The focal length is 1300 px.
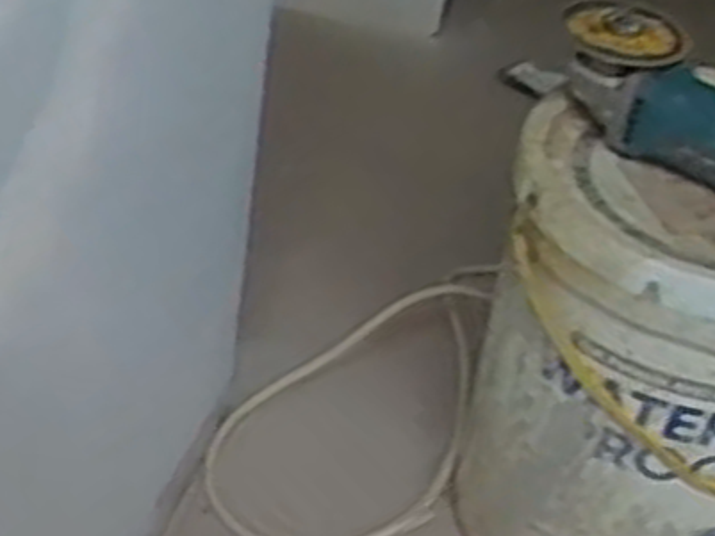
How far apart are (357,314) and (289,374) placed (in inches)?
3.66

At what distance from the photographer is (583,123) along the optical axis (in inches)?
38.38

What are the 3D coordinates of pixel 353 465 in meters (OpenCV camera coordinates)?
(-0.004, 0.200, 1.308)

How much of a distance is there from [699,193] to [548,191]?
0.117 metres

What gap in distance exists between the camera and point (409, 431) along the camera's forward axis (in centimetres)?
128.7

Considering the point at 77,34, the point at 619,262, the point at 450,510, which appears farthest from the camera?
the point at 450,510

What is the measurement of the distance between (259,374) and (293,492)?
0.413 ft

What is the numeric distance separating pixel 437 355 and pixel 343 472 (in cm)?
16.0

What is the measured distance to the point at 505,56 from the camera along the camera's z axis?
1.819 m

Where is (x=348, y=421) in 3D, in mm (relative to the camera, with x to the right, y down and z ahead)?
(-9, 155, 1307)

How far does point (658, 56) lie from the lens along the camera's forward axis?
94.6 cm

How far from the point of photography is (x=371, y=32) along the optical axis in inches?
75.78

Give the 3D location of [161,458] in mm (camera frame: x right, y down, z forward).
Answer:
(-152, 148, 994)

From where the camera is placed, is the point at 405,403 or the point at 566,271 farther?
the point at 405,403

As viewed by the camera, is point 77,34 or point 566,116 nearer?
point 77,34

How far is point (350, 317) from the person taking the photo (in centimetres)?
133.3

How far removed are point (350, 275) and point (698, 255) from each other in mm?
485

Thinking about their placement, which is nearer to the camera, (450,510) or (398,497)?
(450,510)

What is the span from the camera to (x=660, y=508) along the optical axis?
96.7 centimetres

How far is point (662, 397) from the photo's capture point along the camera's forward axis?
90.6 centimetres

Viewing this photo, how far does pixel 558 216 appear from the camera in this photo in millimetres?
902

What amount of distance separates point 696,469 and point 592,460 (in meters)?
0.072

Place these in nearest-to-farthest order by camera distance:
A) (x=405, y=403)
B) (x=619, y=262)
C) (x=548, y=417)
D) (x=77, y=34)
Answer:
(x=77, y=34), (x=619, y=262), (x=548, y=417), (x=405, y=403)
